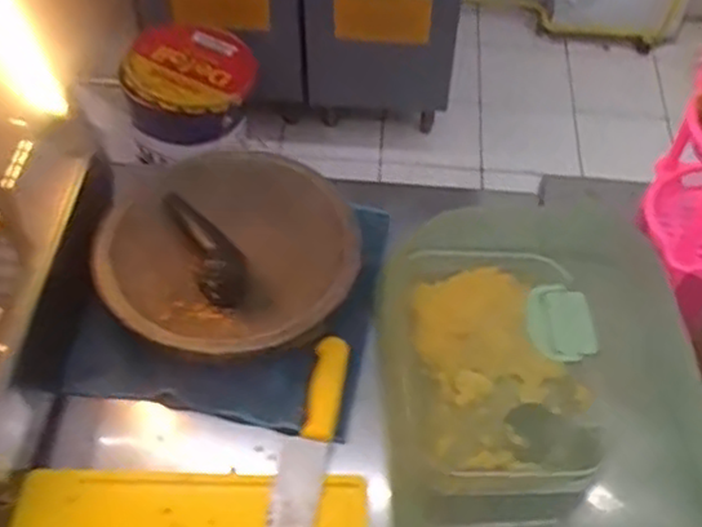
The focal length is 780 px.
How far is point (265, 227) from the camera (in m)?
0.847
